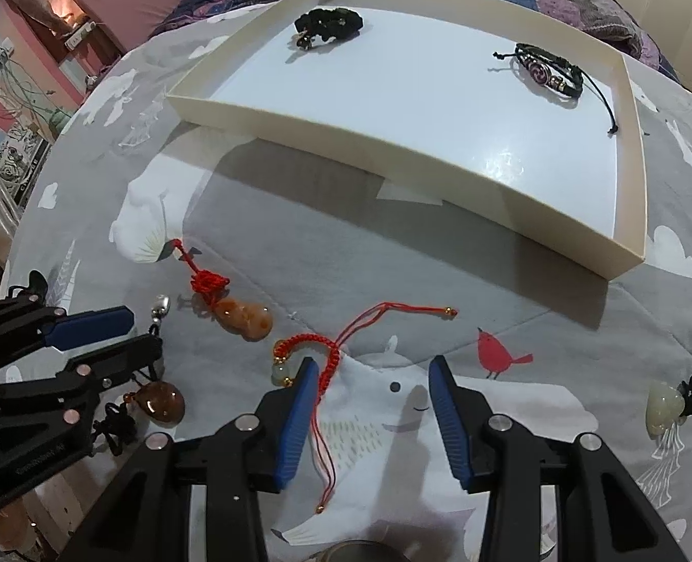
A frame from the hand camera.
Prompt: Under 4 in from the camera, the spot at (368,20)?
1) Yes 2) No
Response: 2

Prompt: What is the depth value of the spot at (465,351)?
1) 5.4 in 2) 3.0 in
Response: 1

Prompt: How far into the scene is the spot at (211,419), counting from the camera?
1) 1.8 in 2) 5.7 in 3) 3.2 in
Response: 2

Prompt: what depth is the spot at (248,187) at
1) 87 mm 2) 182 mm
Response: 2

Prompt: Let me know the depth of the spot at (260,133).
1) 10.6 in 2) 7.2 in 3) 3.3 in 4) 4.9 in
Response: 2

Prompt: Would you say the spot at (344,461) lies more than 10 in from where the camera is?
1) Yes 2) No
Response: 2

